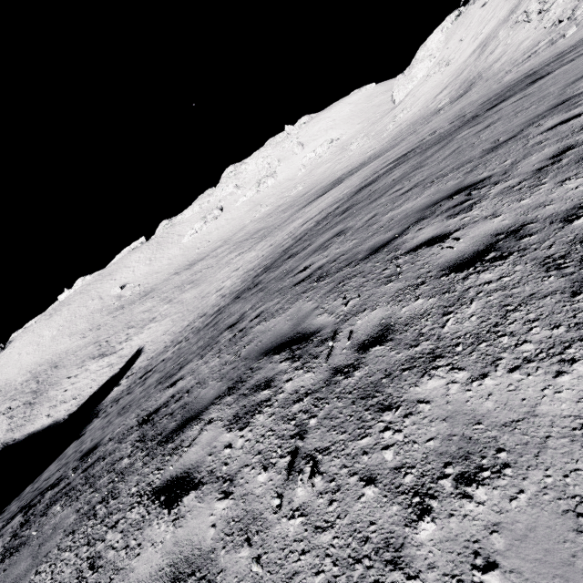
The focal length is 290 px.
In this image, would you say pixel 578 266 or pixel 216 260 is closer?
pixel 578 266

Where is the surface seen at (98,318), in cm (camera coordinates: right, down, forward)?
(-3726, 520, 5638)

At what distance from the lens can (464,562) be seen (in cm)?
118

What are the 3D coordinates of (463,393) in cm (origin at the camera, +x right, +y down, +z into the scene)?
(106, 63, 179)

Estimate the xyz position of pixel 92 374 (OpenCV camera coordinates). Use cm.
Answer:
(-2221, 930, 3253)

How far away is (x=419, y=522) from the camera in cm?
138

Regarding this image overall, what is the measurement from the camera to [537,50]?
25.8 meters

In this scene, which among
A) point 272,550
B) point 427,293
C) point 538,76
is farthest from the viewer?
point 538,76

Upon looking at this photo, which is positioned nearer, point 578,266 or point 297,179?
point 578,266

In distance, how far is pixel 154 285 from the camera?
57.7 meters

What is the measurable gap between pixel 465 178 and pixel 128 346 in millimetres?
37173

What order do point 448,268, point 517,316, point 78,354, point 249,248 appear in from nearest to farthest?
point 517,316 < point 448,268 < point 249,248 < point 78,354

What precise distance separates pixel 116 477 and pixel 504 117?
42.2 feet

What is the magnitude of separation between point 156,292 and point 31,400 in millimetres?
21270

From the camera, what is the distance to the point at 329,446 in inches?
81.1

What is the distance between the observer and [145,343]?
103 feet

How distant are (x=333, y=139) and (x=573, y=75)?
5934 cm

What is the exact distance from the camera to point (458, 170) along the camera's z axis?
21.7 feet

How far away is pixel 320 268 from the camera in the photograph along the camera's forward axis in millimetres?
6789

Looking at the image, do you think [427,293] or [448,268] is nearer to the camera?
[427,293]

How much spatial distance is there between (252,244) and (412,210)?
101 ft

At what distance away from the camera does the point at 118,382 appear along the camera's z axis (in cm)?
2523

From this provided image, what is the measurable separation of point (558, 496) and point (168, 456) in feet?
10.6
